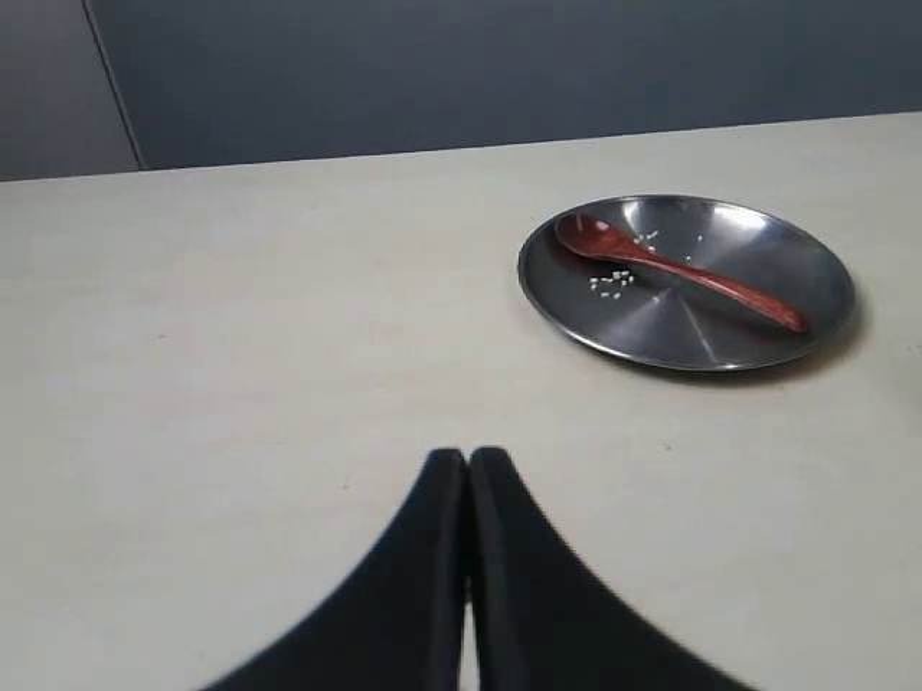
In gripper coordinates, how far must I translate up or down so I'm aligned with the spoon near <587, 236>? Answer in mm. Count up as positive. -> -53
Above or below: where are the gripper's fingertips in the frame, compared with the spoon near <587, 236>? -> below
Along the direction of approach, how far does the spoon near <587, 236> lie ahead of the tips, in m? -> 0.387
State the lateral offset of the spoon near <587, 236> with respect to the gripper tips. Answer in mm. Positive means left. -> -89
